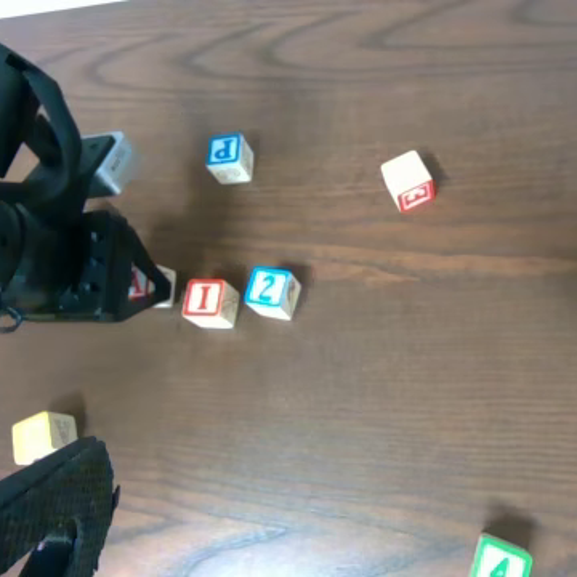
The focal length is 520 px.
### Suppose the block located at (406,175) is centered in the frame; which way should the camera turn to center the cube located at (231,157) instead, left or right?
left

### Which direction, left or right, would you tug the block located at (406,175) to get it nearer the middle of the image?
left

